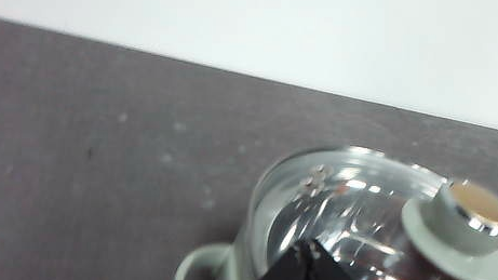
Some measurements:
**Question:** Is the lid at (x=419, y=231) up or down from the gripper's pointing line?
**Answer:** down

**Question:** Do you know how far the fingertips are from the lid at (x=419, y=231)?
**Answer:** 16.4 cm

